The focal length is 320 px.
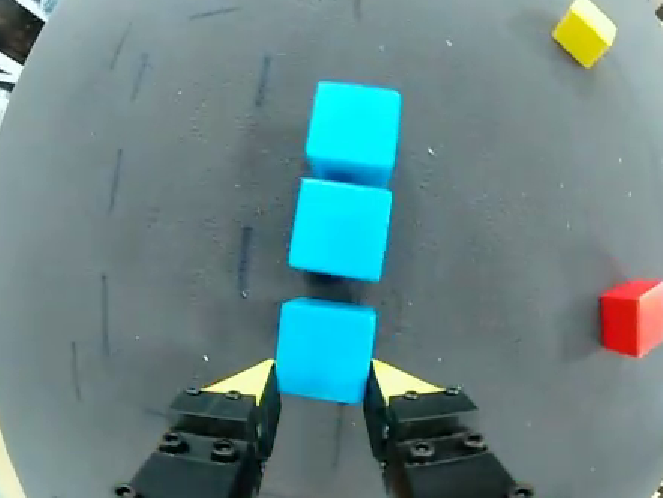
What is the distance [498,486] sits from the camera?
0.143 feet

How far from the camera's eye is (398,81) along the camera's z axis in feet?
0.434

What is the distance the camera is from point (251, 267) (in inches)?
5.21

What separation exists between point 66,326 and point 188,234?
0.362ft

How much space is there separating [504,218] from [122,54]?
248 millimetres

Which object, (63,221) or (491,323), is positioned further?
(63,221)

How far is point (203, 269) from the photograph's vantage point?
0.440 feet

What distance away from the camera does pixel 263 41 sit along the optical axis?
0.139 metres

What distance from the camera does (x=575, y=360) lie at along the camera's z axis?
117 millimetres

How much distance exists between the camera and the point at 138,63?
5.74 inches

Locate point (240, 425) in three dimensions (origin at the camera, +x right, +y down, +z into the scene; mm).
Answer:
(-22, 43, 66)

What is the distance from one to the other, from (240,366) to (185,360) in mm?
29

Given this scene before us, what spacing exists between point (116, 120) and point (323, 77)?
0.406 ft

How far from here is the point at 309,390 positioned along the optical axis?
97mm

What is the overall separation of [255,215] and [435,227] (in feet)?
0.252

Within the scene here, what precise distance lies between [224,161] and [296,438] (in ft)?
0.436

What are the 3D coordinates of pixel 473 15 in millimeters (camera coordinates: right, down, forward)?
(83, -134, 132)

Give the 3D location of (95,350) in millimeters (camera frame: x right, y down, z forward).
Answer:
(-134, 59, 136)

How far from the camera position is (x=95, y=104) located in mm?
147
